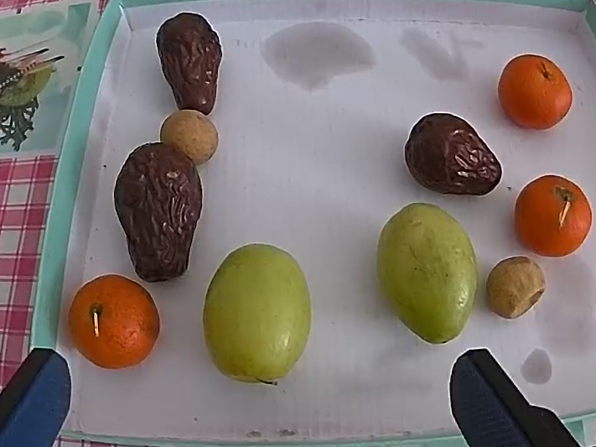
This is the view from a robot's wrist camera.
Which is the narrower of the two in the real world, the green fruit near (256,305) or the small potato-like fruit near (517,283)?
The small potato-like fruit.

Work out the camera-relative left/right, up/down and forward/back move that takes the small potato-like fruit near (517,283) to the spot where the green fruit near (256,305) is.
Left: 10.5cm; down: 0.4cm; back: 1.1cm.

